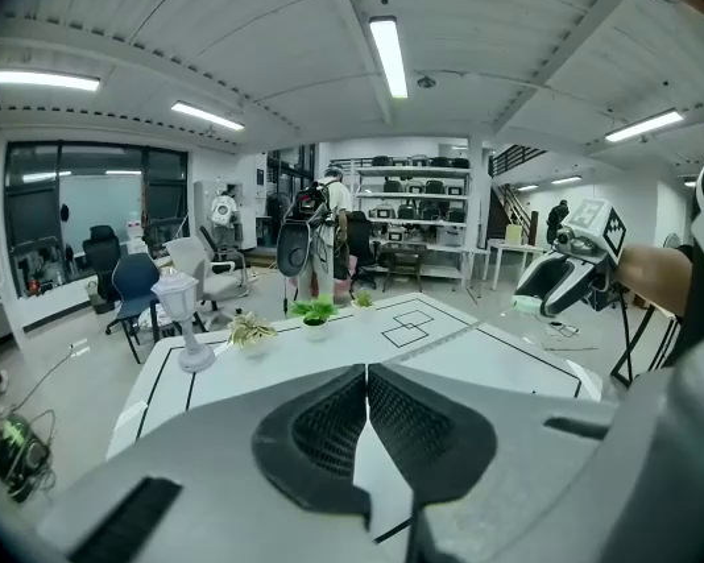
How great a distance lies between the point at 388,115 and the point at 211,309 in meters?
3.67

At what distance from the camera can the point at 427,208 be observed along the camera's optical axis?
3.07 m

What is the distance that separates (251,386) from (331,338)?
7.99 inches

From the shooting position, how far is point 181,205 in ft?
11.25

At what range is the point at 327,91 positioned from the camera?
2.15 metres

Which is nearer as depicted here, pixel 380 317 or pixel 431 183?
pixel 380 317

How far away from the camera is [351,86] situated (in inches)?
79.45

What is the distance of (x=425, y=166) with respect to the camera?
288.1 centimetres

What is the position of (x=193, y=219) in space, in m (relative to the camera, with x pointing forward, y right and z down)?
(3.607, -3.486, -1.289)

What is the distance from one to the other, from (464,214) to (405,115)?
2.03 meters

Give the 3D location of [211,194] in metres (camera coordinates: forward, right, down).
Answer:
(3.482, -2.961, -1.765)

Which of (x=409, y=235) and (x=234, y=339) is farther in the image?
(x=409, y=235)

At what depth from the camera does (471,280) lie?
3.39 meters

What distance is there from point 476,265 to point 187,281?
4.32m

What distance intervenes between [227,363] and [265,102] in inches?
147.24

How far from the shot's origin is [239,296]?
2584 millimetres

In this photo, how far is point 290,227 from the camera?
4.985 ft

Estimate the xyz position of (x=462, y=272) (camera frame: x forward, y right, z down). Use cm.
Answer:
(329.4, 198.3, -14.8)

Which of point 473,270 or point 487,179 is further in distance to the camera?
point 487,179

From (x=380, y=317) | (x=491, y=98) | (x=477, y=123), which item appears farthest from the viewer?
(x=477, y=123)

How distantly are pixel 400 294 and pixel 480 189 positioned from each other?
2.32 meters

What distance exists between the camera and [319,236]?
1626mm

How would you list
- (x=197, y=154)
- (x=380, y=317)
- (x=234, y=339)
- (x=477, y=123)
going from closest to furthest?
(x=234, y=339)
(x=380, y=317)
(x=477, y=123)
(x=197, y=154)
